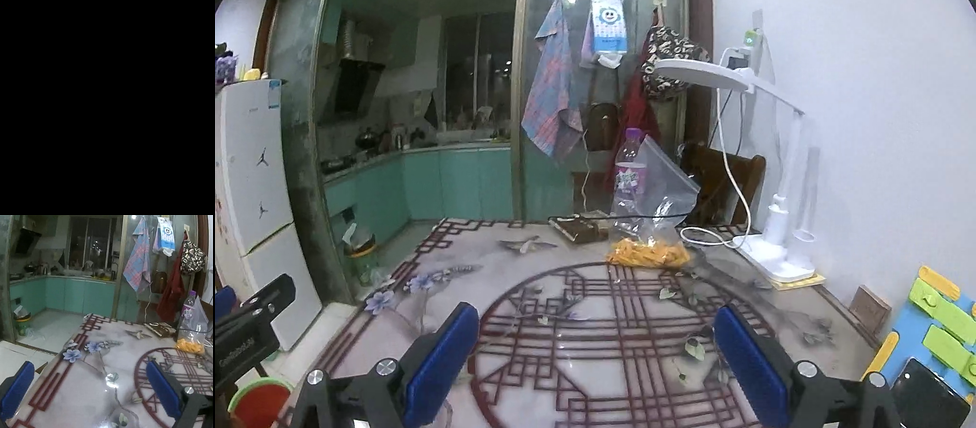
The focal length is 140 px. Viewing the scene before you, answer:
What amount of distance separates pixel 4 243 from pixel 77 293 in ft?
5.576

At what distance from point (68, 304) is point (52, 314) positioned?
38.8cm

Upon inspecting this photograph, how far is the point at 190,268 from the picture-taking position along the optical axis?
83.2cm

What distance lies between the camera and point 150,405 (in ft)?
0.894

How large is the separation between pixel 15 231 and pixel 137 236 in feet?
6.621

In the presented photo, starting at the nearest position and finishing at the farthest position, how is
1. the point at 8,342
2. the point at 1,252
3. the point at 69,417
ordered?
1. the point at 69,417
2. the point at 1,252
3. the point at 8,342

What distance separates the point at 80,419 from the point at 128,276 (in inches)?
39.86

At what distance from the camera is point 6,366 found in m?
1.107

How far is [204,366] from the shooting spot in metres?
0.433

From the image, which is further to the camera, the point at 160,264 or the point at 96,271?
the point at 96,271

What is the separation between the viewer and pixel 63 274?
9.337ft

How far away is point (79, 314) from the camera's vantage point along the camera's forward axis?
2.738 m

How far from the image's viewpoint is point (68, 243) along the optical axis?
8.953 feet

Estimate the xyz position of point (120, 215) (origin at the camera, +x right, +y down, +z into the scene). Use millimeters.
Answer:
(371, -2325, 2368)

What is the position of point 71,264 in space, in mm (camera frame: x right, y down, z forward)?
(-777, -1329, 2930)

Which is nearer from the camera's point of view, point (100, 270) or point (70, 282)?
point (70, 282)

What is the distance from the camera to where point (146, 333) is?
2.123 feet

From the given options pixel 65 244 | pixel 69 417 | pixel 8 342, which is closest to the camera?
pixel 69 417

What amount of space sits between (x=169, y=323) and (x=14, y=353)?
1.710 meters

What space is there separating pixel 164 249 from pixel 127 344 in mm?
828

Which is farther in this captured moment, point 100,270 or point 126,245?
point 100,270

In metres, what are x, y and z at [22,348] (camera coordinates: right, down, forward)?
(-1.033, 0.339, 1.444)

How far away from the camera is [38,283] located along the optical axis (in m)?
2.245
